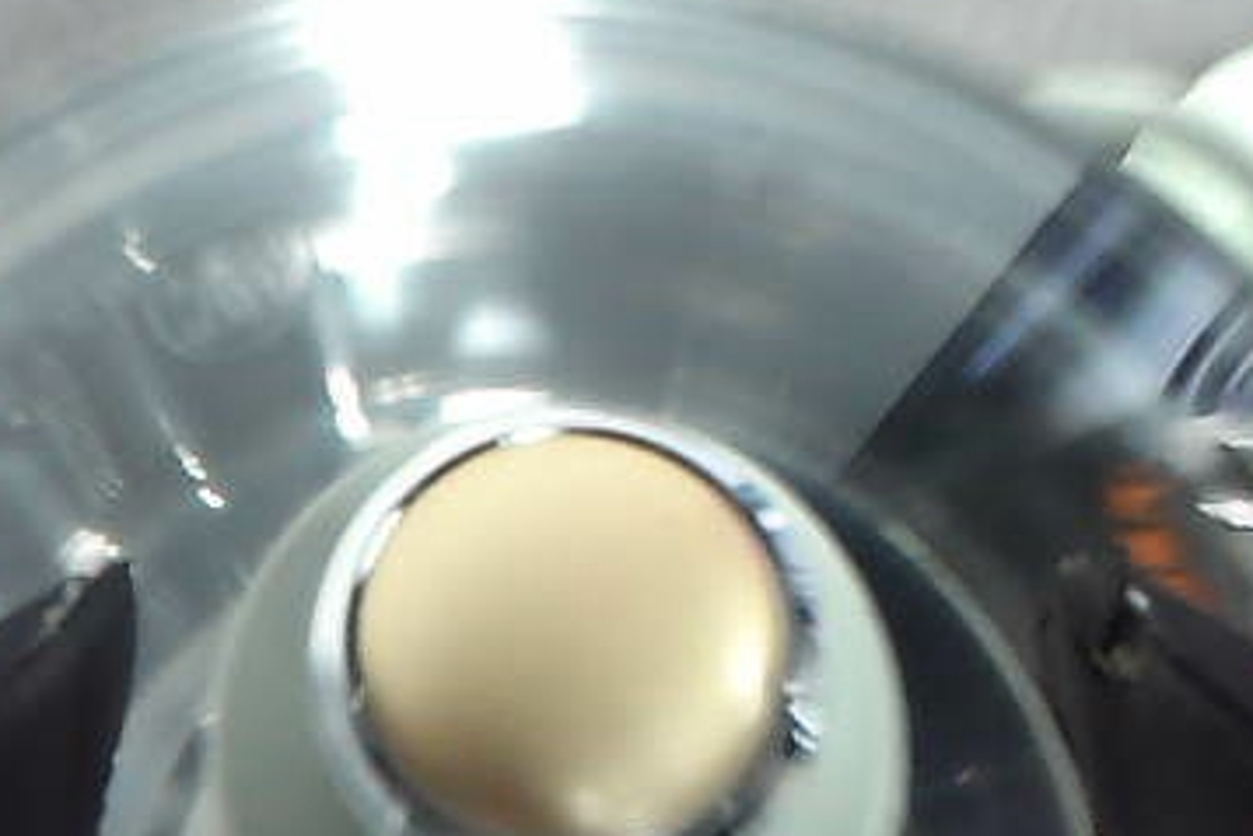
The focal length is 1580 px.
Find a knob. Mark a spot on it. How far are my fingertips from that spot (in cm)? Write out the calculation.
Where the fingertips would meet: at (595, 606), depth ≈ 13.3 cm
Knob: at (572, 652), depth ≈ 14.1 cm
Forward = object depth - fingertip depth = 14.1 - 13.3 = 0.8 cm
Right of the fingertips ≈ -0.2 cm
Down from the fingertips ≈ 0.6 cm
Straight-line distance = √(forward² + right² + down²) = √(0.8² + (-0.2)² + 0.6²) = 1.0 cm
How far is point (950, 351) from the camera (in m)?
0.254
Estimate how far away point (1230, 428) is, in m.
0.226
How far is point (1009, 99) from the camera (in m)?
0.245
